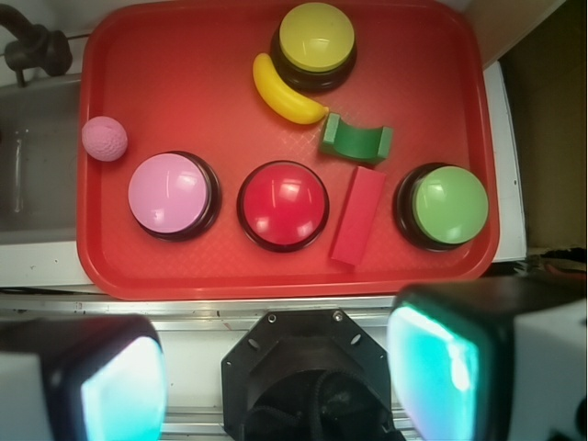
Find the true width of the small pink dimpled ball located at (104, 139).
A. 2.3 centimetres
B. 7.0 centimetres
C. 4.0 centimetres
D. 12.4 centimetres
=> C
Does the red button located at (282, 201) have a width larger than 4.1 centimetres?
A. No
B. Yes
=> B
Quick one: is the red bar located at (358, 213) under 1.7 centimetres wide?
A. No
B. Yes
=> A
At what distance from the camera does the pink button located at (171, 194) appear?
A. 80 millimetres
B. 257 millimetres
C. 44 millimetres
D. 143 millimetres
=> B
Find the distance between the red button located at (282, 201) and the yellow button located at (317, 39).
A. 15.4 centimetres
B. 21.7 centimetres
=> A
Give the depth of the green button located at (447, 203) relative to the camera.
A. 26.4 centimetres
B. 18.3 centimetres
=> A
